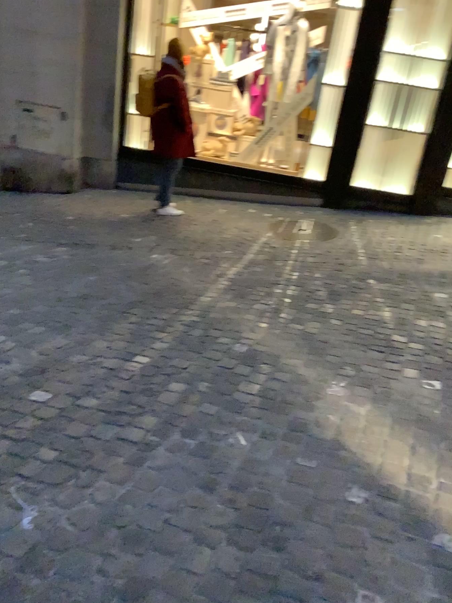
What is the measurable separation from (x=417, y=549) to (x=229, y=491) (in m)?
0.64

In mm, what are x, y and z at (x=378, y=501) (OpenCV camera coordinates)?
(540, 706, 1898)

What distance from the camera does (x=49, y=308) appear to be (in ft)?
11.2

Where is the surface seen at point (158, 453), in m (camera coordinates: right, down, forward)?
(-0.26, 0.59, 2.09)

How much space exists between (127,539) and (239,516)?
1.21 ft

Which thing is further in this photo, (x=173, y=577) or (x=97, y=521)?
(x=97, y=521)

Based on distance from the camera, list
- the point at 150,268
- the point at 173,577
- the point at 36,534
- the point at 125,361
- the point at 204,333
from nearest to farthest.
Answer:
the point at 173,577 → the point at 36,534 → the point at 125,361 → the point at 204,333 → the point at 150,268

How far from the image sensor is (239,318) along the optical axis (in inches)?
134

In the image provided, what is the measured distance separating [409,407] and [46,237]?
12.0 ft

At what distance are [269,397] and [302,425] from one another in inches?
10.3

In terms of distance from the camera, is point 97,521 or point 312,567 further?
point 97,521

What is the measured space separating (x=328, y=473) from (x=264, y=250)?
3157mm

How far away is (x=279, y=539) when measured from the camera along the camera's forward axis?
1.70 metres

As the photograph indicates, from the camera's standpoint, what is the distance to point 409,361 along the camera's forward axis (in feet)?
9.74

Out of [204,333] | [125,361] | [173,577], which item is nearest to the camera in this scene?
[173,577]

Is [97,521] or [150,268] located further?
[150,268]

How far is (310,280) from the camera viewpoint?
4.22 m

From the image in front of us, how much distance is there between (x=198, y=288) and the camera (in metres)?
3.92

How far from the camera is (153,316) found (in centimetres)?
339

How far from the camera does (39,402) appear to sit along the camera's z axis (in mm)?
2383

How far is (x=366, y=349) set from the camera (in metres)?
3.08

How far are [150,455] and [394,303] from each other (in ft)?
7.79

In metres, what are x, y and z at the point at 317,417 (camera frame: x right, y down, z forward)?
(0.41, 0.52, 2.39)
